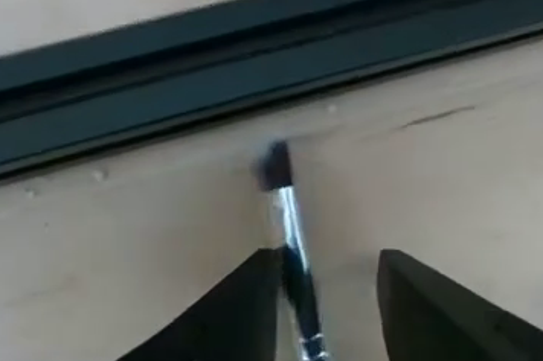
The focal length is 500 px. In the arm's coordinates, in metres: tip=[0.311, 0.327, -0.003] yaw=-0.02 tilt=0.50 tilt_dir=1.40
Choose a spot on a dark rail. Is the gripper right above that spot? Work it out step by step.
Dark rail: pixel (255, 54)
Spot straight below the gripper: (333, 273)
Offset right in the image: about -0.018 m
Offset up in the image: about 0.044 m
Image right, in the arm's axes = (cos(yaw), sin(yaw)) = (cos(-0.02), sin(-0.02)) = (1.000, -0.020)
Image up, in the arm's axes = (-sin(yaw), cos(yaw)) = (0.020, 1.000)
Move = offset right * image right + offset up * image up = -0.018 * (1.000, -0.020) + 0.044 * (0.020, 1.000) = (-0.017, 0.044) m
Goal = tip + move = (0.311, 0.327) + (-0.017, 0.044) = (0.294, 0.371) m
Distance to move = sqrt((-0.017)^2 + 0.044^2) = 0.047 m
Lined up (within 0.02 m)? 0.047 >= 0.02, so no
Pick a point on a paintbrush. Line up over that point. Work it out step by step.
Paintbrush: pixel (296, 252)
Spot straight below the gripper: (333, 273)
Offset right in the image: about -0.008 m
Offset up in the image: about 0.005 m
Image right, in the arm's axes = (cos(yaw), sin(yaw)) = (cos(-0.02), sin(-0.02)) = (1.000, -0.020)
Image up, in the arm's axes = (-sin(yaw), cos(yaw)) = (0.020, 1.000)
Move = offset right * image right + offset up * image up = -0.008 * (1.000, -0.020) + 0.005 * (0.020, 1.000) = (-0.008, 0.005) m
Goal = tip + move = (0.311, 0.327) + (-0.008, 0.005) = (0.303, 0.332) m
Distance to move = sqrt((-0.008)^2 + 0.005^2) = 0.009 m
Lined up before moving (within 0.02 m)? 0.009 < 0.02, so yes
